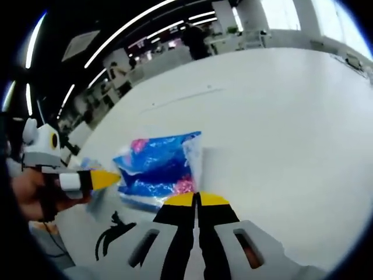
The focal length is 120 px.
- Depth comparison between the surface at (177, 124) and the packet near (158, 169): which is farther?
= surface at (177, 124)
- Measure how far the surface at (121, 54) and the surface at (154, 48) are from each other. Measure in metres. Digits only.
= 1.36
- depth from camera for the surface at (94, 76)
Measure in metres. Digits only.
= 3.09
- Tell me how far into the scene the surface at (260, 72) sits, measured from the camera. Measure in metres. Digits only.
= 0.31
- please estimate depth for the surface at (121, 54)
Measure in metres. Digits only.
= 2.95
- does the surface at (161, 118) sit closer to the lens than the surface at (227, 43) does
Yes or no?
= Yes
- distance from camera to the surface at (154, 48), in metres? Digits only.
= 2.71
